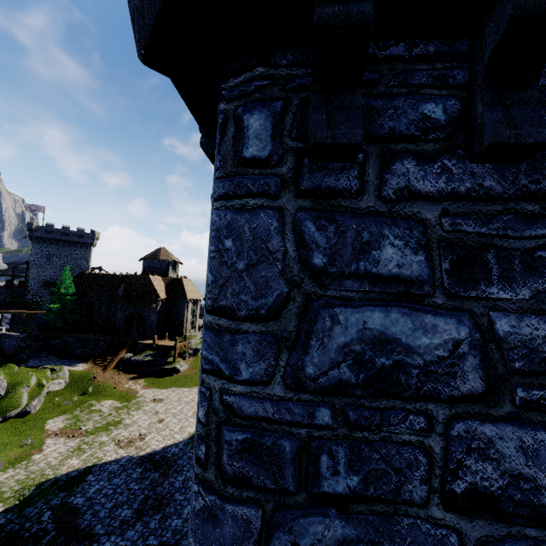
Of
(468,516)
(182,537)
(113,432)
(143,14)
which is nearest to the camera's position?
(468,516)

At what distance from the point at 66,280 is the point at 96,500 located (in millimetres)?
35323

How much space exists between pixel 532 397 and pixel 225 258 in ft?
6.67

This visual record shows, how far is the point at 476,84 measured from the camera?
166 centimetres

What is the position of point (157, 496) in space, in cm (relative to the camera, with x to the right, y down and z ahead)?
(-662, 1277, 1563)

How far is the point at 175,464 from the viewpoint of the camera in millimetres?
18453

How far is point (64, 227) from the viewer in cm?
5550

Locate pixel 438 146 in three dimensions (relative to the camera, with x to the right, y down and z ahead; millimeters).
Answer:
(1052, -807, 1739)

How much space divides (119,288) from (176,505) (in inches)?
1245

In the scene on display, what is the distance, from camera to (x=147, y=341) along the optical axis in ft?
121

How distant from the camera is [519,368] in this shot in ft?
5.25

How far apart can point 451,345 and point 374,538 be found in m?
1.23

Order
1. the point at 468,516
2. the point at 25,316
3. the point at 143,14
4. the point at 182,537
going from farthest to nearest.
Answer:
1. the point at 25,316
2. the point at 182,537
3. the point at 143,14
4. the point at 468,516

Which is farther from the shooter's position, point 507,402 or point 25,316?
point 25,316

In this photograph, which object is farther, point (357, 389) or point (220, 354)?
point (220, 354)

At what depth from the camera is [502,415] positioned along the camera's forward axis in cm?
159

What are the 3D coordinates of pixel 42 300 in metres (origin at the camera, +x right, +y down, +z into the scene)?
(-45.57, 5.47, 53.91)

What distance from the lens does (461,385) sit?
5.33ft

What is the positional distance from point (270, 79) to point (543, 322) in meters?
2.31

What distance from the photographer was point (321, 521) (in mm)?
1649

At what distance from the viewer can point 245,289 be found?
180 cm

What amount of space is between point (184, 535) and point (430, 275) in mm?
18249

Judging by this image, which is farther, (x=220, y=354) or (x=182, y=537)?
(x=182, y=537)
